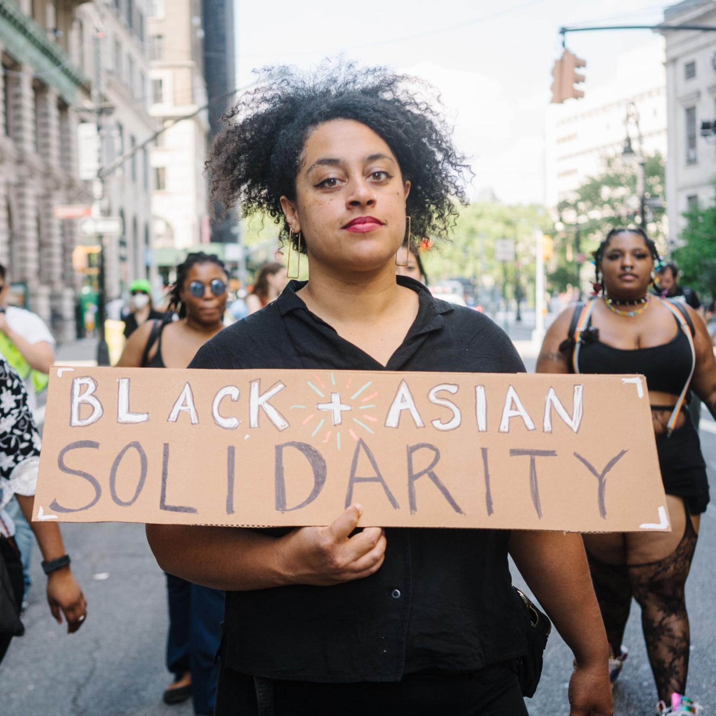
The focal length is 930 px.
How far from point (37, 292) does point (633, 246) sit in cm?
2831

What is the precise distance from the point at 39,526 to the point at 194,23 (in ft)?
254

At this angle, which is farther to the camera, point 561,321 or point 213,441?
point 561,321

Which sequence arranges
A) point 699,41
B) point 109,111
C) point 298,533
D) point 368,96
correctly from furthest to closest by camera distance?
point 699,41 → point 109,111 → point 368,96 → point 298,533

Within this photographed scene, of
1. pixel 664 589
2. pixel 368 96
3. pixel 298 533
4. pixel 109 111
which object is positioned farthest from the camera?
pixel 109 111

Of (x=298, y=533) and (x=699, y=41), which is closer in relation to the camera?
(x=298, y=533)

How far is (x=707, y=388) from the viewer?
3.95m

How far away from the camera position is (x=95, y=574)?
20.2 feet

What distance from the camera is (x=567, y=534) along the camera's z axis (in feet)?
7.01

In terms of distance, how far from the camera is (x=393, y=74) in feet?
8.29

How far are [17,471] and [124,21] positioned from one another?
45.3 metres

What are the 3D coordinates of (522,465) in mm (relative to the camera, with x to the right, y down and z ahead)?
(359, 234, 2025)

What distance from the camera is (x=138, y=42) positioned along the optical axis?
155ft

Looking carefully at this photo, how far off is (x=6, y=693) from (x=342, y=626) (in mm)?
3015

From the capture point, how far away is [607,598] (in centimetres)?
401

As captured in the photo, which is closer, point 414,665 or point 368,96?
point 414,665

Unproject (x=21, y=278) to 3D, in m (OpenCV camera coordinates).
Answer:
(-10.58, -2.50, 29.12)

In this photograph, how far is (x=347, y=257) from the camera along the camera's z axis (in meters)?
2.11

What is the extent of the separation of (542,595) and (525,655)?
0.15 m

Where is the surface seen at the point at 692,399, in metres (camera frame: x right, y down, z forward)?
(2.20, 0.27, 6.09)

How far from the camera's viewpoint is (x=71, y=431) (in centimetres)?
203

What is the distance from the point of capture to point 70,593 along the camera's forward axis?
9.50 feet

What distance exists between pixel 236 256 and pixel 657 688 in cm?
4183
